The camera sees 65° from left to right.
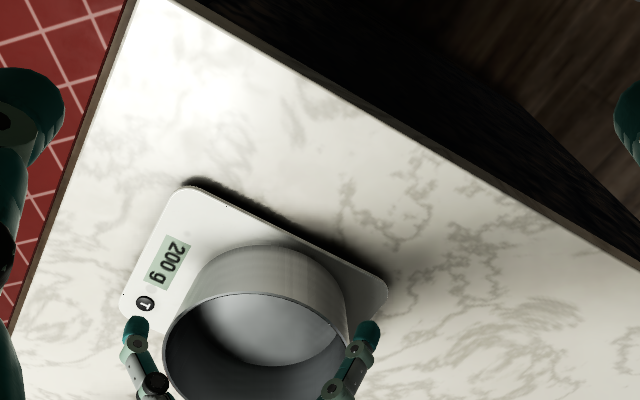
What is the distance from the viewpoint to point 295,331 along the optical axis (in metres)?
0.49

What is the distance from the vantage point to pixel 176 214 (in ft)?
1.42

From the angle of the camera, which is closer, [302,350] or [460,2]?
[302,350]

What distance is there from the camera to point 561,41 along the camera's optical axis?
1.24m

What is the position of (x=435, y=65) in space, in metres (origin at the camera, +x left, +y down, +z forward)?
(-0.230, -0.268, 0.997)

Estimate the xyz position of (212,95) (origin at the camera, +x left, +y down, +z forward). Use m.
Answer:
(0.086, -0.084, 0.400)

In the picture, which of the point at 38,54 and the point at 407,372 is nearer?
the point at 407,372

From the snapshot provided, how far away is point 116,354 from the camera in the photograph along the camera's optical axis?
542mm

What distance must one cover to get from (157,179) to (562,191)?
1.628 ft

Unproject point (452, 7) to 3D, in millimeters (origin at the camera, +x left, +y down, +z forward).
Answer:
(-321, -467, 1213)

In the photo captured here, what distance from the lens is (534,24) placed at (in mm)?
1226

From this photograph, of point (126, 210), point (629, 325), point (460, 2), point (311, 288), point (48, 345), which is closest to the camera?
point (311, 288)

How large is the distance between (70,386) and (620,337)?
1.956ft

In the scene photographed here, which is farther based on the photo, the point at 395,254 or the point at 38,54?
the point at 38,54

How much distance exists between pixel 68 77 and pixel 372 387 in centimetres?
117.9

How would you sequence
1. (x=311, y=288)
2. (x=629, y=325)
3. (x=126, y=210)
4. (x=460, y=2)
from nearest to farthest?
(x=311, y=288), (x=126, y=210), (x=629, y=325), (x=460, y=2)

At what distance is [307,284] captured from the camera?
1.349 feet

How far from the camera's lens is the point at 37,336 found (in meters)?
0.53

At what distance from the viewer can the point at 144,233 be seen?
46.5 centimetres

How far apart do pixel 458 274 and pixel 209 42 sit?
11.96 inches

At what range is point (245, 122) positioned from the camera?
41.0 cm

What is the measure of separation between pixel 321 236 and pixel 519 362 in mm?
260

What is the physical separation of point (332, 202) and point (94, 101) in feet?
3.73
